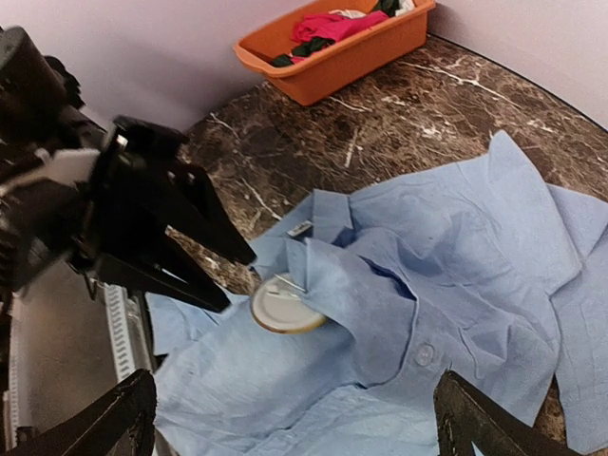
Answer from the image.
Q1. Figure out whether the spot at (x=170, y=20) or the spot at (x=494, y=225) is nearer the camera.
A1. The spot at (x=494, y=225)

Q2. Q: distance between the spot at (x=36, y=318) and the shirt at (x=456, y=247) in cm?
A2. 78.9 cm

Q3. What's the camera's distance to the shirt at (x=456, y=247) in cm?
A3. 33.5 cm

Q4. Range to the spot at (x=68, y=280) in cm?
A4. 55.4 cm

